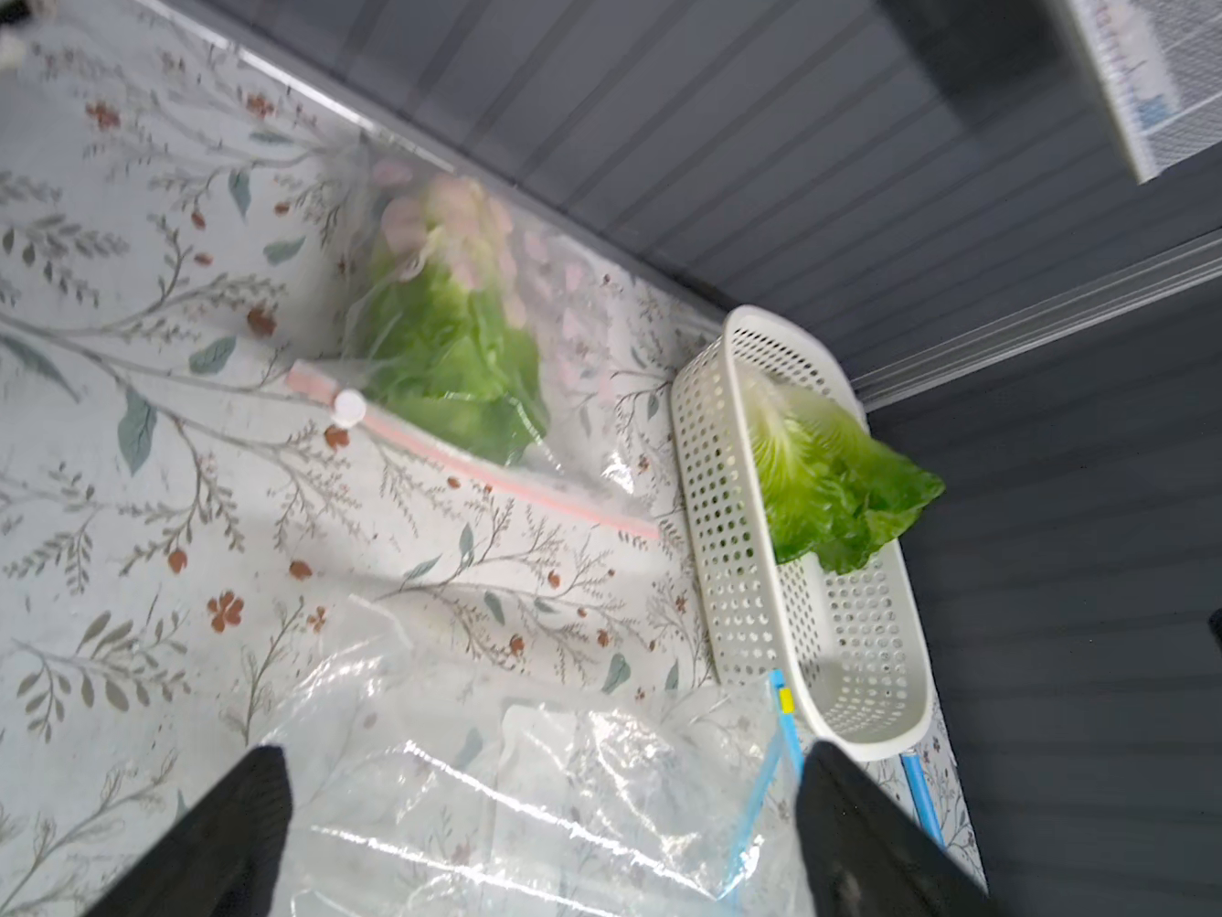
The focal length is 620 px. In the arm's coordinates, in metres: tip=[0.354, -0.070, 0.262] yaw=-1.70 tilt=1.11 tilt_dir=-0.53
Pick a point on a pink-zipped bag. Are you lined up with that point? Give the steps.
Pink-zipped bag: at (481, 474)
Spot straight below the gripper: (187, 786)
Error right in the image ≈ 0.103 m
Error up in the image ≈ 0.145 m
Image right, in the arm's axes = (cos(yaw), sin(yaw)) = (cos(-1.70), sin(-1.70)) = (-0.129, -0.992)
Image up, in the arm's axes = (-sin(yaw), cos(yaw)) = (0.992, -0.129)
Move = error right · image right + error up · image up = 0.103 · (-0.129, -0.992) + 0.145 · (0.992, -0.129) = (0.131, -0.121) m
Goal = tip + move = (0.354, -0.070) + (0.131, -0.121) = (0.485, -0.191) m
Length of the move = √(0.131² + (-0.121)²) = 0.178 m
Lined up (within 0.02 m)? 0.178 ≥ 0.02, so no
